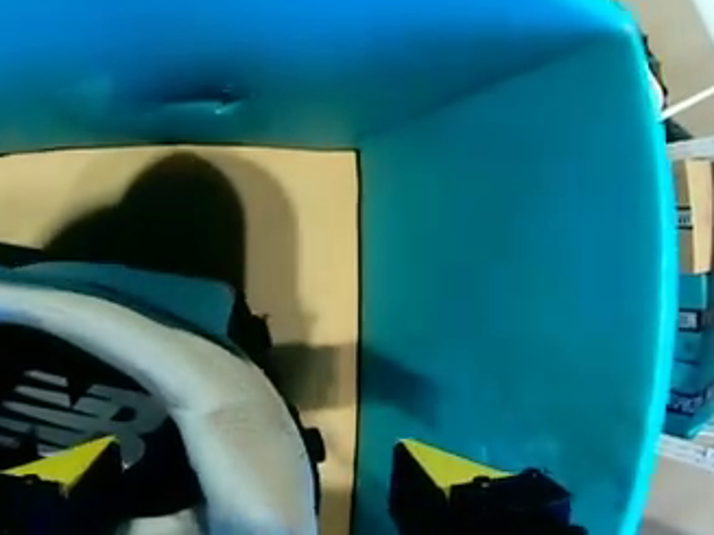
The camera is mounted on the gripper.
- How far is the surface at column 481, row 354 from me, looking through this camera (inches)? Just the number.
= 5.1
- Is the gap between the camera and the surface at column 614, row 180 smaller than 1.4 inches?
= no
- How far from the camera would you say the surface at column 400, row 160 is (inches)? Just the number.
= 6.5
- Give the depth of the surface at column 498, row 160 relative to the camera. I need it in inches. Just the number.
= 4.7
- Compute the depth of the surface at column 453, row 442 in camera coordinates. I need it in inches. Just the number.
= 5.5
